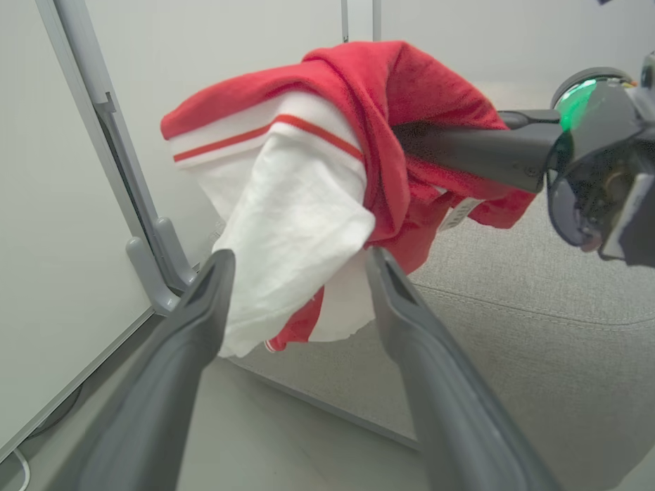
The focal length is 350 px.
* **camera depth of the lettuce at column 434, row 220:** no lettuce in view
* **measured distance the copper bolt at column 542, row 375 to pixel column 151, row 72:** can't see any copper bolt
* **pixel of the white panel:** column 289, row 224
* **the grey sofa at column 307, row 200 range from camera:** can't see any grey sofa
